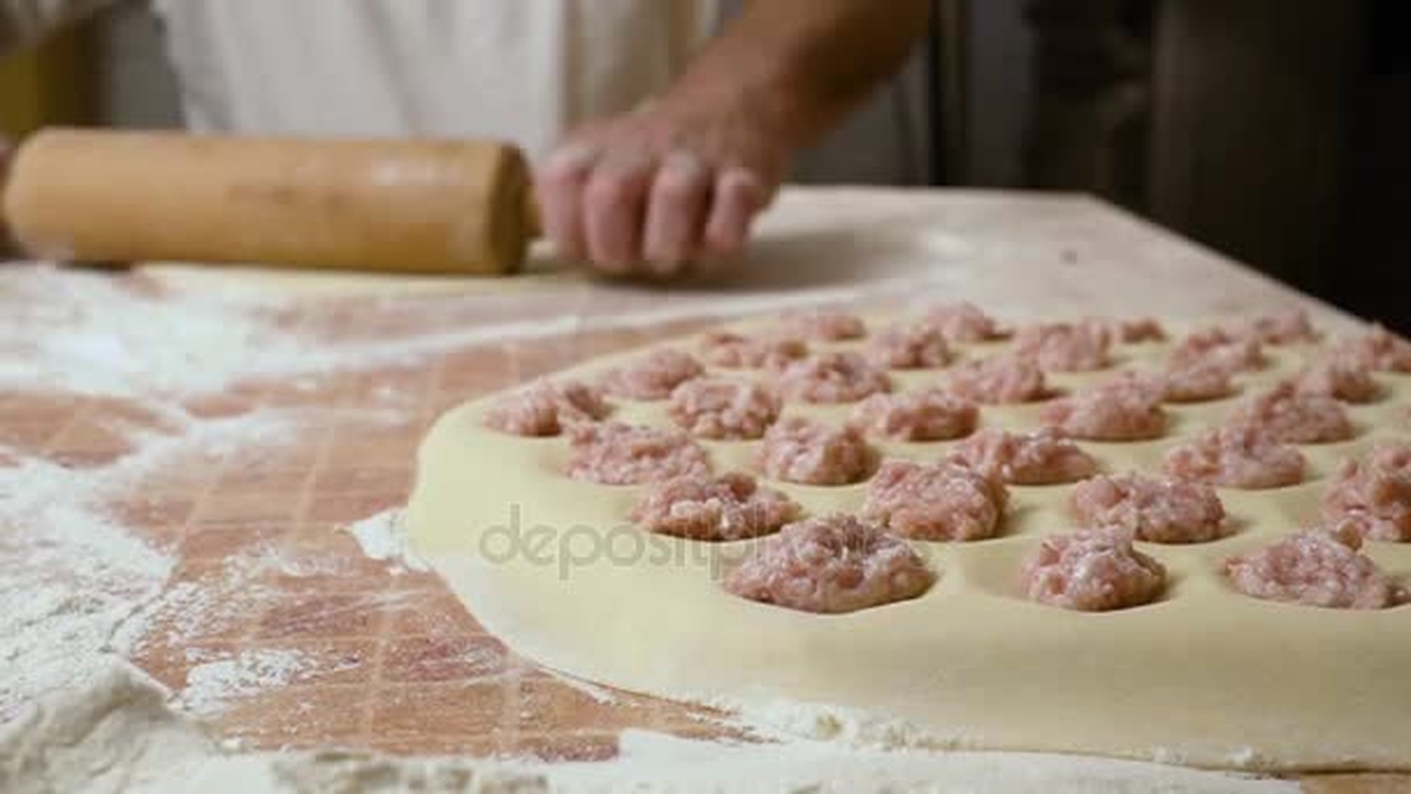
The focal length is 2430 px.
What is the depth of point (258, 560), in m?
0.397
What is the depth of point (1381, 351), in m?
0.464
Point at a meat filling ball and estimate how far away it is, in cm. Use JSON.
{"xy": [831, 567], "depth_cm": 35.8}
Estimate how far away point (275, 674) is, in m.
0.360
